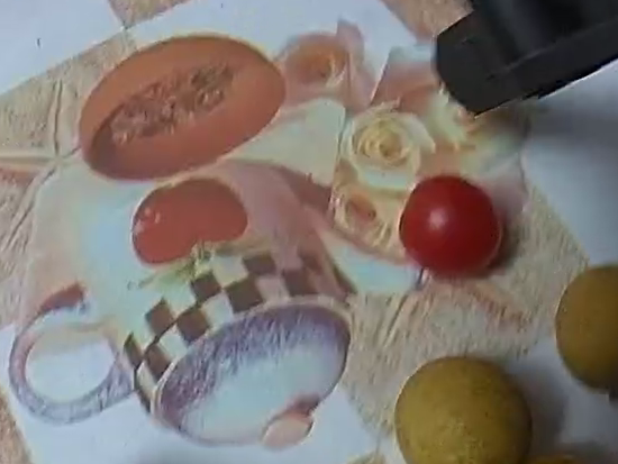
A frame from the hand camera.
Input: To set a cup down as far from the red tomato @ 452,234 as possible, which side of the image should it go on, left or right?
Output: left
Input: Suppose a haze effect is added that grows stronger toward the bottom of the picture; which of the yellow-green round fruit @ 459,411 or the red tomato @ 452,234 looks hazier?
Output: the yellow-green round fruit
